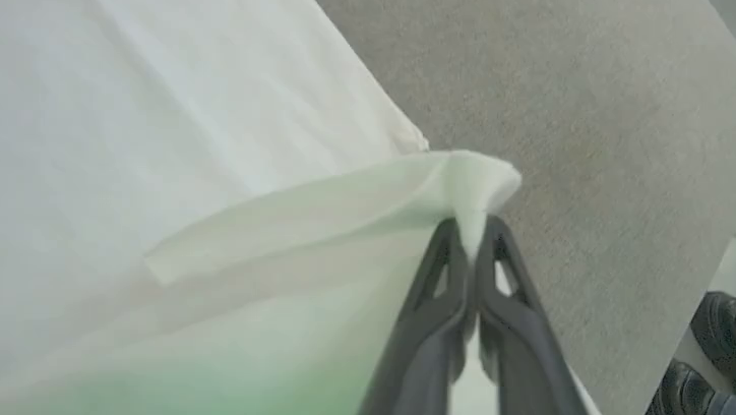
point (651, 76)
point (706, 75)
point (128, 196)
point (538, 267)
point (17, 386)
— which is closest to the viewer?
point (17, 386)

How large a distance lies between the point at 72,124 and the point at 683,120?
362mm

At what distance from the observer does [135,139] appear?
0.554 ft

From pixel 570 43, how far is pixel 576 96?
38 millimetres

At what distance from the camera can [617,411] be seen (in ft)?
0.75

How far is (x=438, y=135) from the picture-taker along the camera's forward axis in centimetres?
22.4

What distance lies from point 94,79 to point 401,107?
0.11m

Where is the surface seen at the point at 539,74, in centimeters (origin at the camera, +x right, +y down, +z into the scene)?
(9.6, -7.6, 27.2)

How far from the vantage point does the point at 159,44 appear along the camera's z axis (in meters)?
0.18

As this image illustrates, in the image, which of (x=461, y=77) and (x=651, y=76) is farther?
(x=651, y=76)

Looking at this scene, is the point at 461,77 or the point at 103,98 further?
the point at 461,77

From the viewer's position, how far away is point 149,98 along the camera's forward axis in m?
0.17

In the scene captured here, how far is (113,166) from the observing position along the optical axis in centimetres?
16.4

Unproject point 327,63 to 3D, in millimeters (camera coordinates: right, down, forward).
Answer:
(-16, -59, 209)

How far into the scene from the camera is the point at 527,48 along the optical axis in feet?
0.90

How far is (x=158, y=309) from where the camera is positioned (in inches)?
6.19

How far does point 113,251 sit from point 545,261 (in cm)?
17.6

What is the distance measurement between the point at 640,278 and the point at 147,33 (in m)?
0.26

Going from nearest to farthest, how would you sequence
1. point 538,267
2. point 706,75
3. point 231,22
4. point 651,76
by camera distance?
point 231,22
point 538,267
point 651,76
point 706,75

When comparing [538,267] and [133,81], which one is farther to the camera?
[538,267]

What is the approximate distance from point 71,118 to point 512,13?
0.22 metres

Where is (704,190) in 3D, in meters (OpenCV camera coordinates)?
(0.238, -0.012, 0.322)

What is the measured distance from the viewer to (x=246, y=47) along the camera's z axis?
7.69 inches
